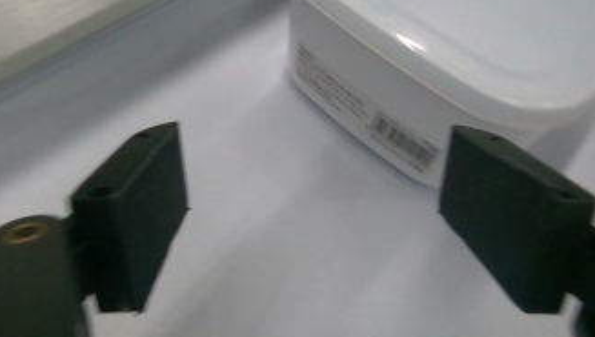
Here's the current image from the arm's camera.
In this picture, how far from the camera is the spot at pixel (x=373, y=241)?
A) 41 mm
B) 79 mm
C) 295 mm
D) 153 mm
D
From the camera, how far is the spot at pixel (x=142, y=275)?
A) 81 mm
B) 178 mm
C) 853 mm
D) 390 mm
A
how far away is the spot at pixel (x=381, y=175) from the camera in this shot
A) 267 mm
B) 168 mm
B
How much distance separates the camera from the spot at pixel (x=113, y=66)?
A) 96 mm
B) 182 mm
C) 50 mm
B
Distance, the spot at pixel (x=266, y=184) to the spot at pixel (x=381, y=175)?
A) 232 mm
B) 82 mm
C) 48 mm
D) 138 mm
C
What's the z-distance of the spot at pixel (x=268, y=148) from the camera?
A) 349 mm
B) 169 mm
B
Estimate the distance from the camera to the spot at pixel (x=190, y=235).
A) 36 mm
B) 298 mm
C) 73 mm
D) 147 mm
D
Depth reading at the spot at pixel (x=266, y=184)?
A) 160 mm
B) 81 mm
A
